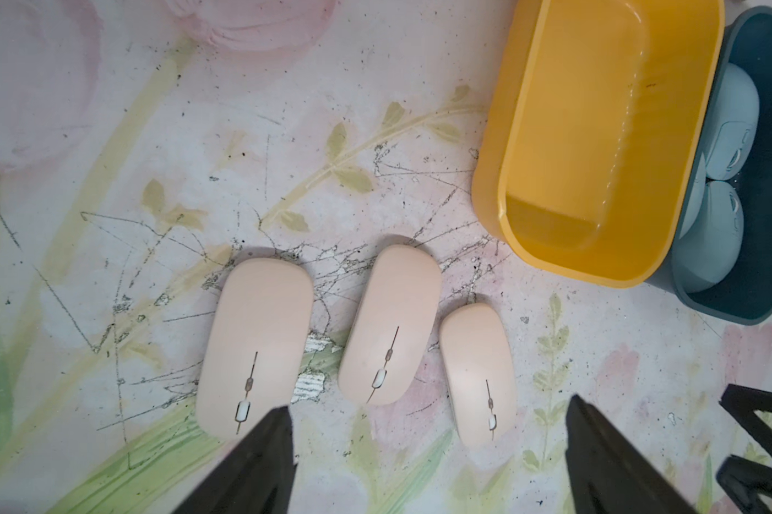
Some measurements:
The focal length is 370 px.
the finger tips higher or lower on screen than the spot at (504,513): higher
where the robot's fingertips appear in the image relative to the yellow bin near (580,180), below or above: below
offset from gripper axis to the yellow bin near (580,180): right by 13cm, down by 3cm
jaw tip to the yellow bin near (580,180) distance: 28cm
